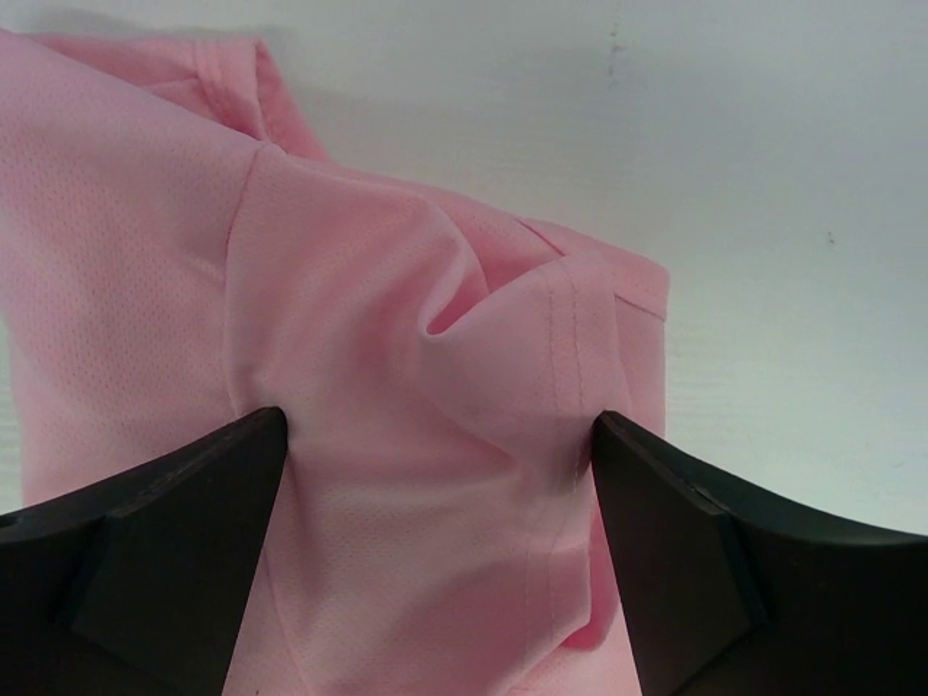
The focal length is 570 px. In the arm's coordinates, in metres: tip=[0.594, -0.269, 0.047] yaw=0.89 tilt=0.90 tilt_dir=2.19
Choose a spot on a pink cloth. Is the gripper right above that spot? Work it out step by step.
Pink cloth: at (200, 274)
Spot straight below the gripper: (437, 421)
Gap right in the image ≈ -0.057 m
Gap up in the image ≈ 0.037 m
Image right, in the arm's axes = (cos(yaw), sin(yaw)) = (cos(0.89), sin(0.89)) = (0.629, 0.777)
Image up, in the arm's axes = (-sin(yaw), cos(yaw)) = (-0.777, 0.629)
Move = gap right × image right + gap up × image up = -0.057 × (0.629, 0.777) + 0.037 × (-0.777, 0.629) = (-0.065, -0.021) m
New position = tip + move = (0.594, -0.269) + (-0.065, -0.021) = (0.529, -0.290) m
Distance to move = √((-0.065)² + (-0.021)²) = 0.068 m
Lined up (within 0.02 m)? 0.068 ≥ 0.02, so no
